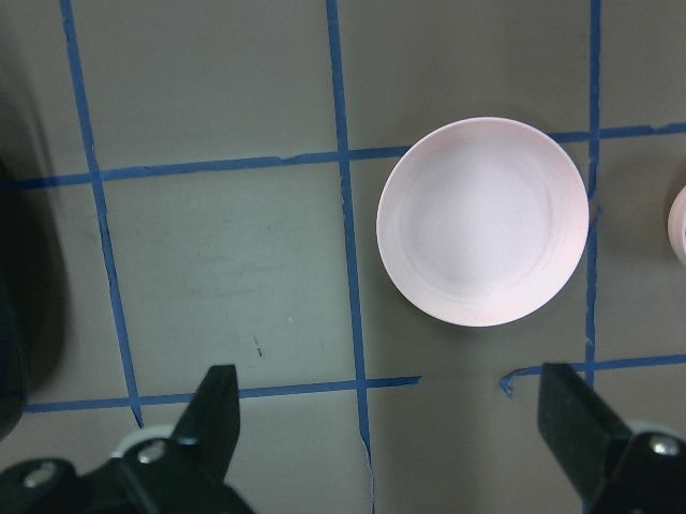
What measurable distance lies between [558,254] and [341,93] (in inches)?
10.18

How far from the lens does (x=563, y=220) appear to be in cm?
48.0

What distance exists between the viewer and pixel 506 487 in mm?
551

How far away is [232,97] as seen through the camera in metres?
0.469

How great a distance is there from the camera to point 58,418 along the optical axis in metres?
0.532

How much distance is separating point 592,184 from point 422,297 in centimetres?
19.8

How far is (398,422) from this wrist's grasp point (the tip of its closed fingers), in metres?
0.403

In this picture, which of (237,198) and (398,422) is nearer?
(237,198)

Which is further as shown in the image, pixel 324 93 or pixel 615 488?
pixel 324 93

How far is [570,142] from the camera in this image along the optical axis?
0.480m

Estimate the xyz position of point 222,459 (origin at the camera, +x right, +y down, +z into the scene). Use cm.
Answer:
(-3.3, 5.2, 12.8)

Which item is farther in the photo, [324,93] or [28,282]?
[28,282]

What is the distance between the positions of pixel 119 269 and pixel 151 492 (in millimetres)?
459

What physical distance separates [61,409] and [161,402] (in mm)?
107

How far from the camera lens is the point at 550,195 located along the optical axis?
481 mm

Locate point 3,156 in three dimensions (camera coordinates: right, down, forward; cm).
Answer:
(-33.3, -9.4, 47.8)

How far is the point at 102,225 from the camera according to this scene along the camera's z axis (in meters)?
0.491

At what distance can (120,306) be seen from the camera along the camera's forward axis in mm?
508

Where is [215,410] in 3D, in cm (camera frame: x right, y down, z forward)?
(-3.3, 3.8, 12.3)

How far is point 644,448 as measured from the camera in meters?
0.099

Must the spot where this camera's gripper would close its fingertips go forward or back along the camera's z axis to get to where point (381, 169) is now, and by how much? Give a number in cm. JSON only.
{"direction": "forward", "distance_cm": 32.4}

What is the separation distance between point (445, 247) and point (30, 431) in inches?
18.87

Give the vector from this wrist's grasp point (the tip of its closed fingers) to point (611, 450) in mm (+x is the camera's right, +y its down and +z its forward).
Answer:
(44, 3, -52)

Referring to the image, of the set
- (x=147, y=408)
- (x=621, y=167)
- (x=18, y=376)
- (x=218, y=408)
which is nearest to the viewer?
(x=218, y=408)

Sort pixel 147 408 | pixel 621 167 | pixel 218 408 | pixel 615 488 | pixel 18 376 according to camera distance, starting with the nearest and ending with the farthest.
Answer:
pixel 615 488
pixel 218 408
pixel 18 376
pixel 621 167
pixel 147 408

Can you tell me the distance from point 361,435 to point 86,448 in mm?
297

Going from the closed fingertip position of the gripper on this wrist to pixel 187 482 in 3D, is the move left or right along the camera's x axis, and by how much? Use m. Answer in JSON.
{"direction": "left", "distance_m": 0.040}
